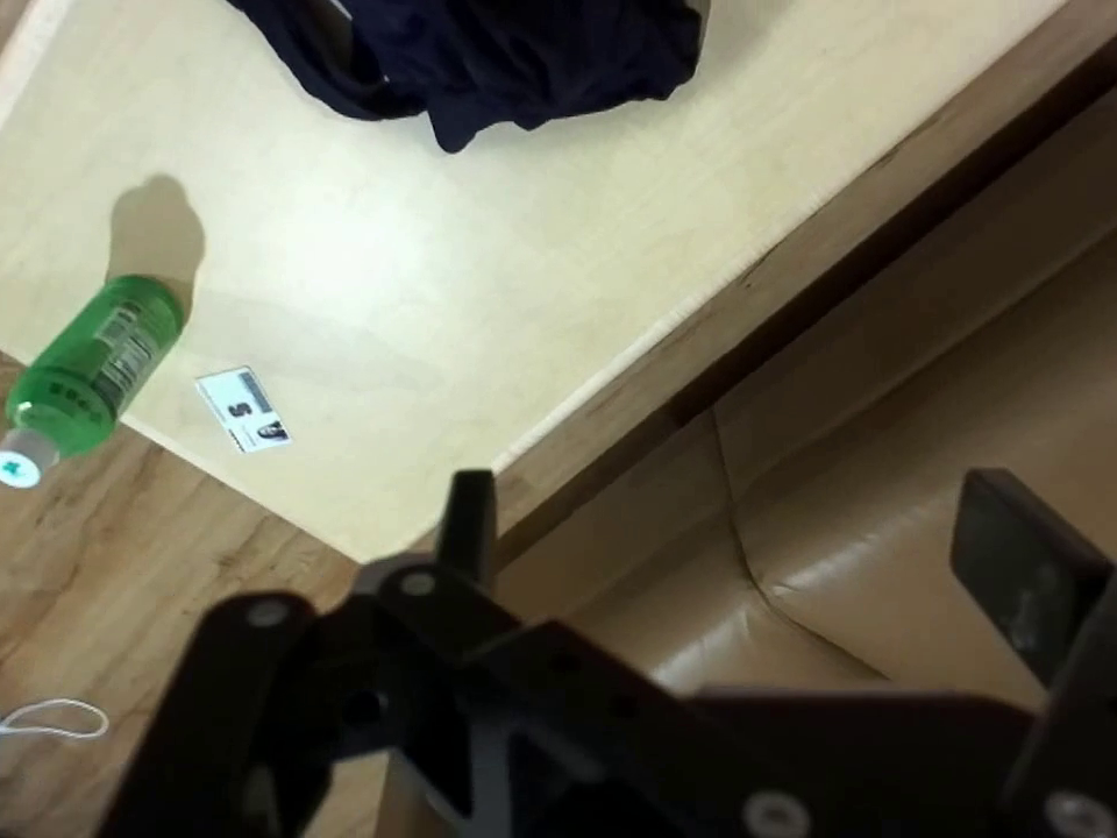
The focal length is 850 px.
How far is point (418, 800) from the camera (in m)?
1.217
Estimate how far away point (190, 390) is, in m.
0.765
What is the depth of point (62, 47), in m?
0.586
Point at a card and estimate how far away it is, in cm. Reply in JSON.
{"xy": [242, 410], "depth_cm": 77.7}
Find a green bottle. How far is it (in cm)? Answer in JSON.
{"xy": [95, 361], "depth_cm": 60.1}
